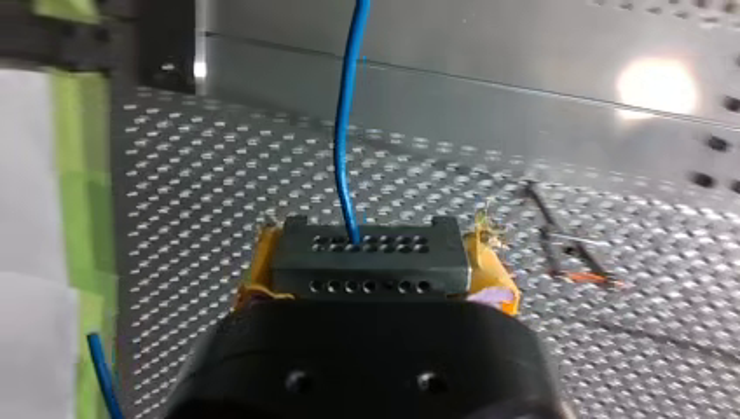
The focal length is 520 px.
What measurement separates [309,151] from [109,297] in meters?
0.264

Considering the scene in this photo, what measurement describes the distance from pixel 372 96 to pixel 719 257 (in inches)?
12.55

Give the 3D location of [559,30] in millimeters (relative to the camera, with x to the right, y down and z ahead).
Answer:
(143, -139, 393)

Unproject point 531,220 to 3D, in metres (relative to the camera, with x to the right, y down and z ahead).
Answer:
(0.140, 0.004, 0.447)

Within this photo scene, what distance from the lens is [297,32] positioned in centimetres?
41.6

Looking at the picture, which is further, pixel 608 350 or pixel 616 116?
pixel 608 350

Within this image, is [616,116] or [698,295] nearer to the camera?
[616,116]

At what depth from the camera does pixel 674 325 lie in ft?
1.519

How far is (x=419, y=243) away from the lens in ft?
0.393

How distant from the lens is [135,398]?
57.2 centimetres

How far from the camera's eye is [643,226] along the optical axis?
0.437 m

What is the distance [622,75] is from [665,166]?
0.082m

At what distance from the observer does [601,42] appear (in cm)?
39.2

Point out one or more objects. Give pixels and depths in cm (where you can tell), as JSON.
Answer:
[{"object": "blue cable", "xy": [342, 131]}, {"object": "black connector", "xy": [365, 247], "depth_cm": 11.8}]

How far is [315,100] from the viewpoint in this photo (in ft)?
1.421

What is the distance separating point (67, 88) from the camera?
454 millimetres

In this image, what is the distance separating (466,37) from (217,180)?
9.65 inches

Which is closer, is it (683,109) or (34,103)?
(683,109)
